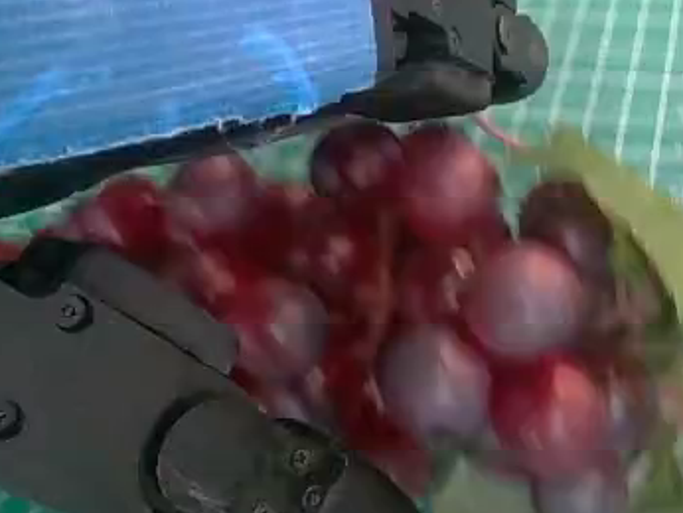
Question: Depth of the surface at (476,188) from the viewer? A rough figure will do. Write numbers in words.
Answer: thirteen centimetres

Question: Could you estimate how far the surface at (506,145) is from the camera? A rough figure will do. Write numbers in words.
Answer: twenty-two centimetres

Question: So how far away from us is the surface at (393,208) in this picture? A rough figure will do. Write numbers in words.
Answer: thirteen centimetres

